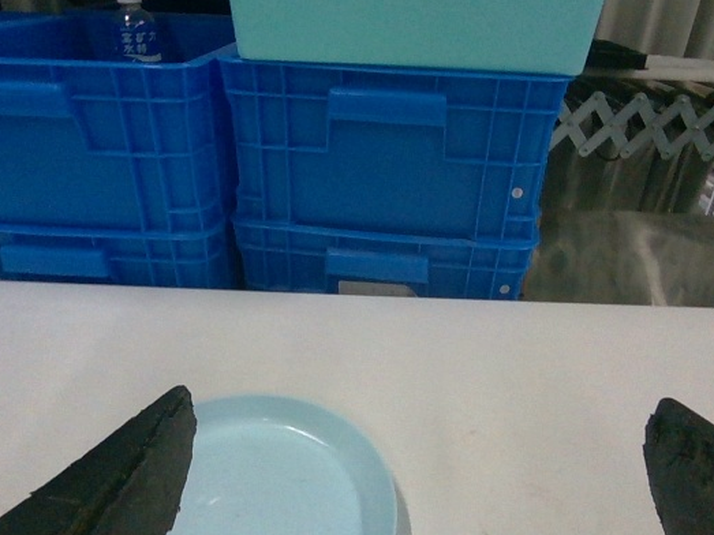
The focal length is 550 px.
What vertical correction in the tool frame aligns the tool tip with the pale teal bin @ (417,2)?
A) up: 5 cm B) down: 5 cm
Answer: A
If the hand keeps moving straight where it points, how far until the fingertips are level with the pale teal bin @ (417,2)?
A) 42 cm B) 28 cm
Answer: A
